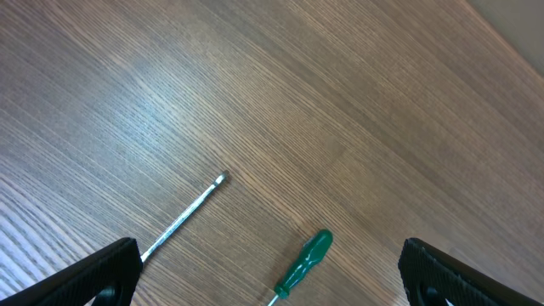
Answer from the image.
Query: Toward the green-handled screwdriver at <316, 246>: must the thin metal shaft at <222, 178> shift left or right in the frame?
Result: right
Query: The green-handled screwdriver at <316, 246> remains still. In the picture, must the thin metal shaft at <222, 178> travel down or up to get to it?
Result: down
